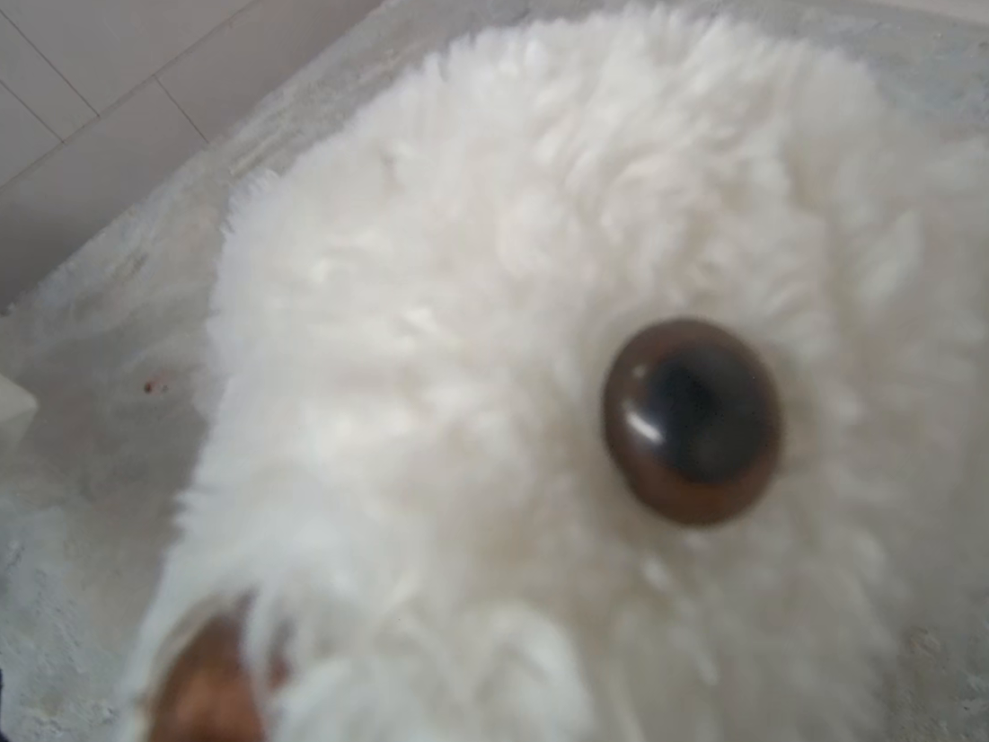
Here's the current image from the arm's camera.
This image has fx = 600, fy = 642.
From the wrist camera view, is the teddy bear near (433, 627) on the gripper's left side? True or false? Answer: true
